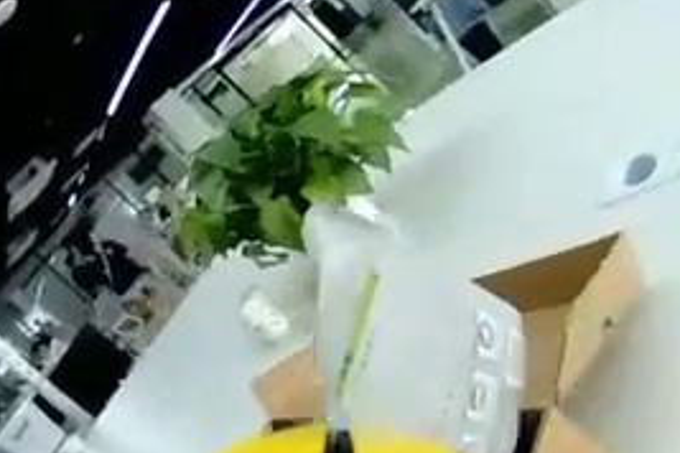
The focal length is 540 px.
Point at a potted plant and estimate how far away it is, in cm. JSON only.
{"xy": [299, 151], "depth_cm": 71.1}
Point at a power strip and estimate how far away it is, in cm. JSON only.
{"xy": [650, 169], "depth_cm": 43.4}
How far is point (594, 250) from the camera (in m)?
0.353
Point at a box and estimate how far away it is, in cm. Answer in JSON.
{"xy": [604, 273], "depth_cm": 28.3}
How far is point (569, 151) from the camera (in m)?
0.579
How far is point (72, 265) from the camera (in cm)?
597.2
